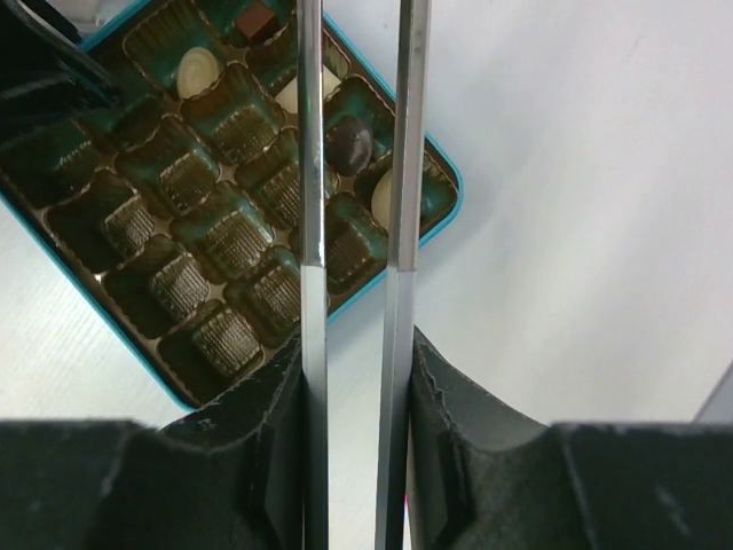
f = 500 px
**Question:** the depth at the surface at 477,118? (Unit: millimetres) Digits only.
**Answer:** 310

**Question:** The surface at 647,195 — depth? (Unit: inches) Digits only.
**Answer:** 12.5

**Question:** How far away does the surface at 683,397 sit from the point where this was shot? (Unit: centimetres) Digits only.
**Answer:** 31.7

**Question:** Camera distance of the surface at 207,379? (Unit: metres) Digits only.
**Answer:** 0.265

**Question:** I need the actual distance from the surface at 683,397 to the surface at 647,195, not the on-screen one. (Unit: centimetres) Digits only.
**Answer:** 13.2

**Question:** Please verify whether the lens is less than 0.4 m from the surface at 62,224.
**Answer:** yes

